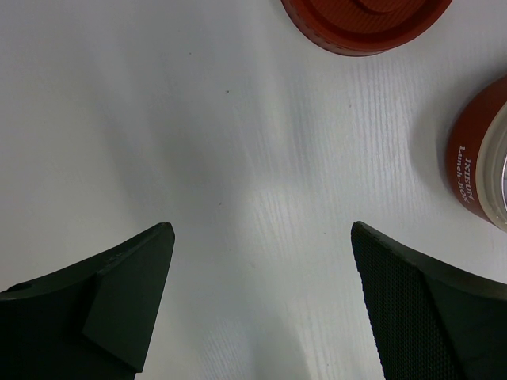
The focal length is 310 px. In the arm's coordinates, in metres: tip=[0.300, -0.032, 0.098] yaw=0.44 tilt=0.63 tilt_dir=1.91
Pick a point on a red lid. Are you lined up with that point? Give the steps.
Red lid: at (344, 27)
Spot straight below the gripper: (252, 189)
Error right in the picture ≈ 0.057 m
Error up in the picture ≈ 0.106 m
Picture right, in the arm's axes = (cos(yaw), sin(yaw)) = (cos(0.44), sin(0.44)) = (0.905, 0.426)
Picture up, in the arm's axes = (-sin(yaw), cos(yaw)) = (-0.426, 0.905)
Move = error right × picture right + error up × picture up = 0.057 × (0.905, 0.426) + 0.106 × (-0.426, 0.905) = (0.006, 0.120) m
Goal = tip + move = (0.300, -0.032) + (0.006, 0.120) = (0.306, 0.088) m
Distance to move = √(0.006² + 0.120²) = 0.120 m
Lined up (within 0.02 m)? 0.120 ≥ 0.02, so no
